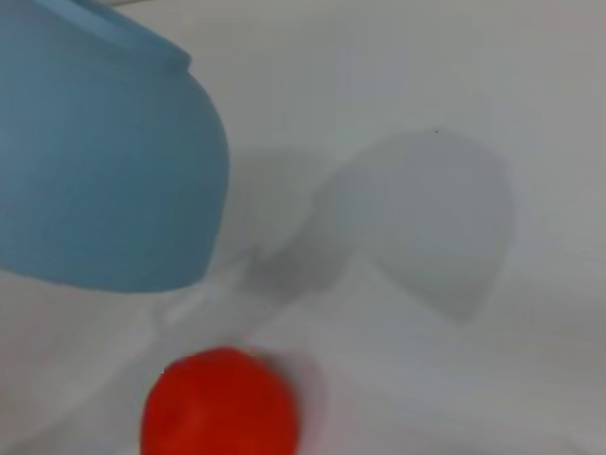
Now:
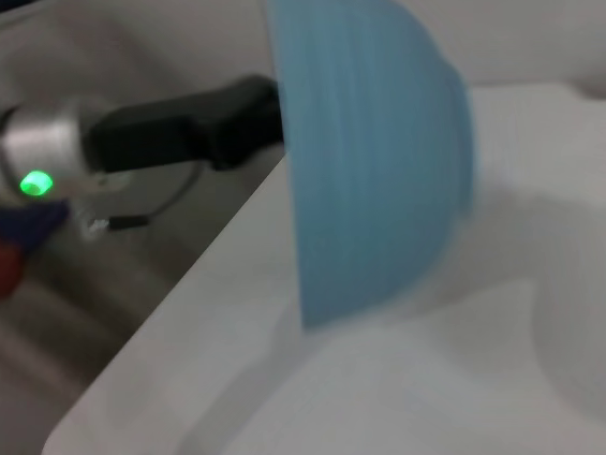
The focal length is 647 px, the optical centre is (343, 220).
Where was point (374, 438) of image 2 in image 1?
[126, 324]
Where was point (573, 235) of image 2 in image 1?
[267, 115]
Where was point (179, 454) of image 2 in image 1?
out of view
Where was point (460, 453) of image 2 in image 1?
[198, 307]
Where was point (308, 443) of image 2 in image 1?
[66, 351]
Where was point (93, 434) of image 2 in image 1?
out of view
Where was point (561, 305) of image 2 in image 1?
[263, 170]
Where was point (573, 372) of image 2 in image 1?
[276, 218]
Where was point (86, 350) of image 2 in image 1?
out of view
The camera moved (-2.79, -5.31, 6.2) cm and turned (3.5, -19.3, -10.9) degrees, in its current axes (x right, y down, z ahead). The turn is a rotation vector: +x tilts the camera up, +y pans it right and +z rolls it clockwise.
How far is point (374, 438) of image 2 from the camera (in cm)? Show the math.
Match in image 1: (126, 324)
Lens distortion: small
With the camera's turn undone = (126, 324) rotated by (-3.5, 19.3, 10.9) degrees = (331, 337)
Parallax in y = 337 - 438 = -101 px
Pixels from centre = 337 - 220 = 117 px
Depth = (focal length * move down - pixels from centre * move ahead) / parallax = (647 * (-5.31) - 117 * 6.2) / (-101) = (-3435.57 - 725.4) / (-101) = -4160.97 / (-101) = 41.2 cm
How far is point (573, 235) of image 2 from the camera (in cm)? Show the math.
Match in image 1: (267, 115)
Lens distortion: small
With the camera's turn undone = (267, 115) rotated by (-3.5, 19.3, 10.9) degrees = (504, 162)
Parallax in y = 162 - 235 = -73 px
Pixels from centre = 162 - 220 = -58 px
Depth = (focal length * move down - pixels from centre * move ahead) / parallax = (647 * (-5.31) - (-58) * 6.2) / (-73) = (-3435.57 - (-359.6)) / (-73) = -3075.97 / (-73) = 42.1 cm
